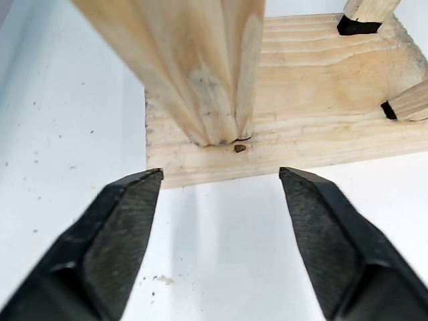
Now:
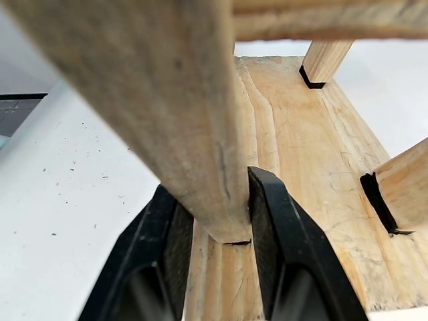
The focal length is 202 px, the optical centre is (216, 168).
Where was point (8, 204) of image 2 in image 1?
out of view
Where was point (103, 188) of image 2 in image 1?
[80, 185]
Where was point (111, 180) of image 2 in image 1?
[86, 176]
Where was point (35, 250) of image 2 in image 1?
[27, 249]
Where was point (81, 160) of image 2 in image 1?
[50, 154]
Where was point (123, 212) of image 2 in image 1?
hidden
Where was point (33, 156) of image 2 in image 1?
out of view
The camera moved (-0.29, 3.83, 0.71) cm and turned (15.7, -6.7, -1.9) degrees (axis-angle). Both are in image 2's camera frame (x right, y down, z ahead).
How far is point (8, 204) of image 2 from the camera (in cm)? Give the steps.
In image 1: out of view, so can't triangulate
Depth ≈ 14.7 cm
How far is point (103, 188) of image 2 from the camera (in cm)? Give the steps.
In image 1: (80, 185)
Lens distortion: small
Corrected for the turn = (80, 185) rotated by (-15.7, 6.7, 1.9) degrees = (104, 236)
Disparity in y = 236 - 188 = 48 px
Pixels from centre = 236 - 168 = 68 px
Depth = (focal length · move down - pixels from centre · move ahead) / disparity = (202 · 3.83 - 68 · 0.71) / 48 = (773.66 - 48.28) / 48 = 725.38 / 48 = 15.1 cm
